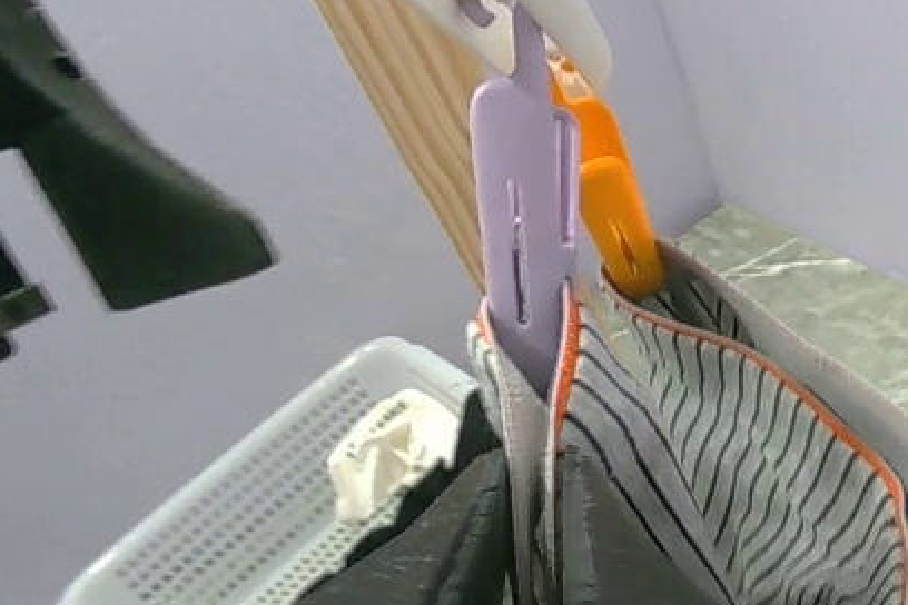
Operator: What's the sideways correction so the jaws line up with the underwear @ x=771, y=472? (in cm) No need to be exact. Write numbers in words.
Robot: Five centimetres right
Operator: How far off are the gripper fingertips from the purple clip @ x=526, y=205? (in cm) No need to be exact. Write numbers in words.
Robot: Five centimetres
Operator: From the fingertips, how far forward (along the gripper axis) is the underwear @ x=771, y=472? (in cm) No need to be exact. Write numbers in words.
Robot: Two centimetres
